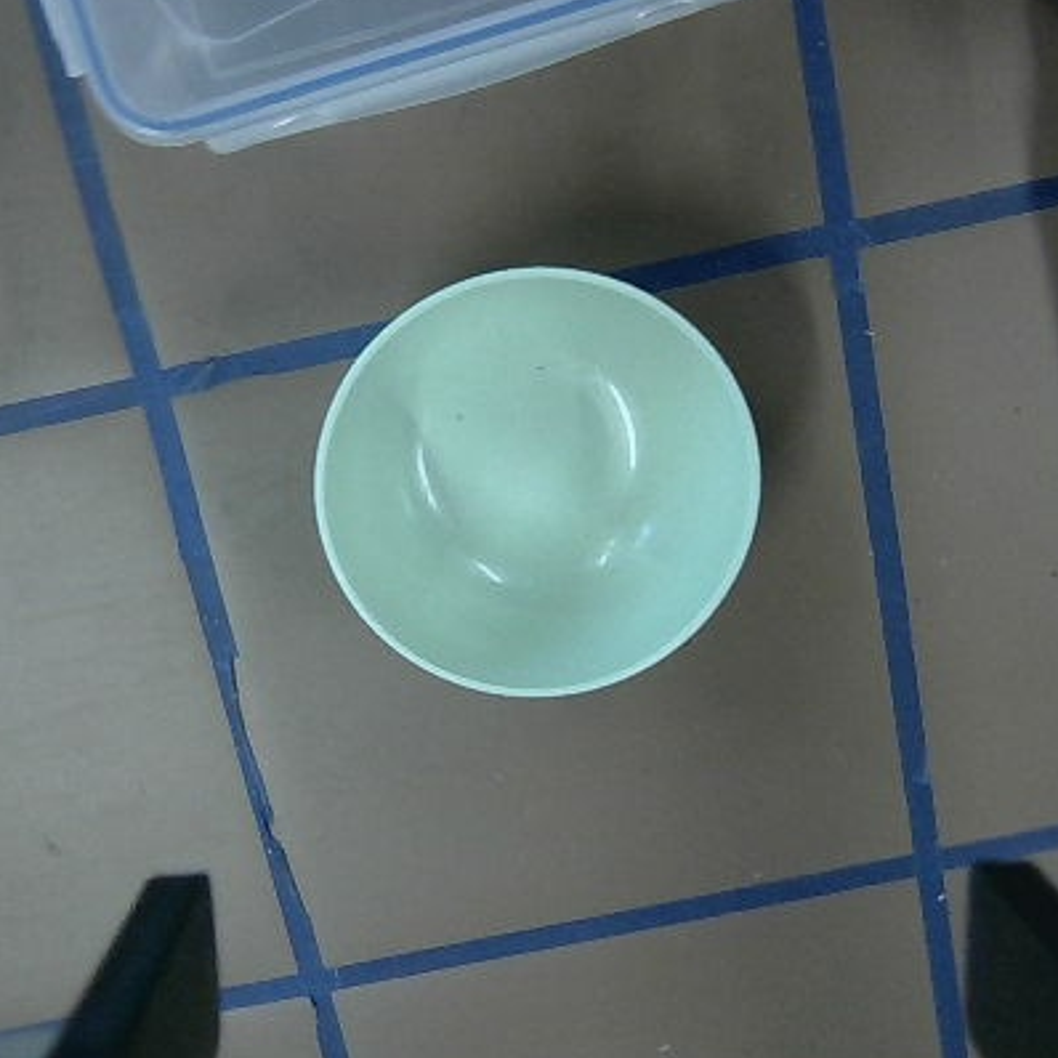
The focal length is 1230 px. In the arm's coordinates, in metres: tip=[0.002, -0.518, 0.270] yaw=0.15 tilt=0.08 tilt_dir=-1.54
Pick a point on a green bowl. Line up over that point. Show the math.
Green bowl: at (535, 461)
Going straight down, the gripper lands at: (536, 478)
Error right in the picture: about 0.000 m
Error up in the picture: about 0.006 m
Picture right, in the arm's axes = (cos(yaw), sin(yaw)) = (cos(0.15), sin(0.15)) = (0.989, 0.149)
Picture up, in the arm's axes = (-sin(yaw), cos(yaw)) = (-0.149, 0.989)
Move = error right * picture right + error up * picture up = 0.000 * (0.989, 0.149) + 0.006 * (-0.149, 0.989) = (-0.001, 0.006) m
Target = tip + move = (0.002, -0.518) + (-0.001, 0.006) = (0.001, -0.512) m
Length of the move = sqrt((-0.001)^2 + 0.006^2) = 0.006 m
Lined up to begin with (within 0.02 m)? 0.006 < 0.02, so yes
